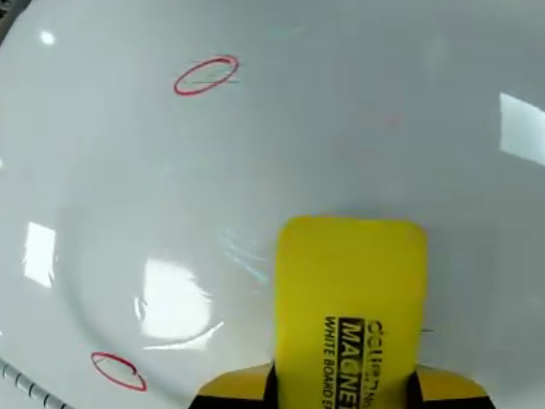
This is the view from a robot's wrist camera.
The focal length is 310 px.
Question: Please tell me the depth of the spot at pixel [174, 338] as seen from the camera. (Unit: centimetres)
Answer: 12.8

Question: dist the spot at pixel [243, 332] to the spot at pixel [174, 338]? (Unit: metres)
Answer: 0.035

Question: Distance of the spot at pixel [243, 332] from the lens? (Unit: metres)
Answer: 0.122

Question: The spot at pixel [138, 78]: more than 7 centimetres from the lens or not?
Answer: Yep

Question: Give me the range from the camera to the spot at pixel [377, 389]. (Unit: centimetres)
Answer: 8.3

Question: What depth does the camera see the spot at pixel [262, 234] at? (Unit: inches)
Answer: 5.0

